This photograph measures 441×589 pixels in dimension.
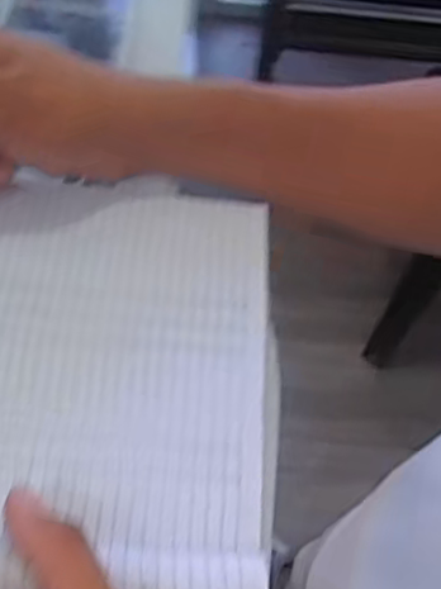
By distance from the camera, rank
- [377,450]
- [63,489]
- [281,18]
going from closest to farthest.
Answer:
[63,489], [377,450], [281,18]

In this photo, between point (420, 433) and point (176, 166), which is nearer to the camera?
point (176, 166)

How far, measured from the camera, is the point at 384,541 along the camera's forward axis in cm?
35.2

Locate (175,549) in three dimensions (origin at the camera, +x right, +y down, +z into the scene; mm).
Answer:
(-18, 99, 326)

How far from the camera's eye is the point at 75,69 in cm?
37.9

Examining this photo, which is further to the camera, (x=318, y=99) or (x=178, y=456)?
(x=318, y=99)

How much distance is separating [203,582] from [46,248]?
0.176 m

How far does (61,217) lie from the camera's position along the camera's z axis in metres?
0.415

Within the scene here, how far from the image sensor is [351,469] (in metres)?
1.471

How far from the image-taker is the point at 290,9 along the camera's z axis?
1.705 meters

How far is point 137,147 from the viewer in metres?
0.405

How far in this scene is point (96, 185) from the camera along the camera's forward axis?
1.377 ft

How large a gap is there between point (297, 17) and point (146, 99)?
1427 millimetres

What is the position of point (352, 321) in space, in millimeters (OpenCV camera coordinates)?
(251, 48, 1584)

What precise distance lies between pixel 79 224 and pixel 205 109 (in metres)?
0.087

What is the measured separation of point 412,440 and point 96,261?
1195mm

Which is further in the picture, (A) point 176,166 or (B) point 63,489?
(A) point 176,166

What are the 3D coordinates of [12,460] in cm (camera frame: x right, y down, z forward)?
(-8.7, 6.9, 34.3)

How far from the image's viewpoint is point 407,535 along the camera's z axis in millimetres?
331

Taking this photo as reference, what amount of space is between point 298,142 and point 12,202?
0.492ft

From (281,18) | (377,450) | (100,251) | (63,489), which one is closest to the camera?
(63,489)

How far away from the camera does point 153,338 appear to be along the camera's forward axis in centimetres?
38.1

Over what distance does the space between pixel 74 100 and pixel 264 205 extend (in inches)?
4.57
